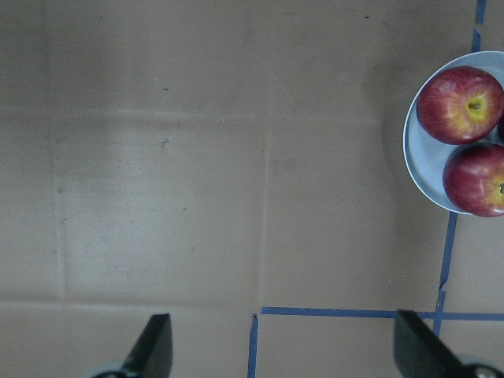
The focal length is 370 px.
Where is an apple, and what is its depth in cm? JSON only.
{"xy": [461, 101], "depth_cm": 35.6}
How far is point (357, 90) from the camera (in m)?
0.423
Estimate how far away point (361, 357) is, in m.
0.481
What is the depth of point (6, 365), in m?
0.473
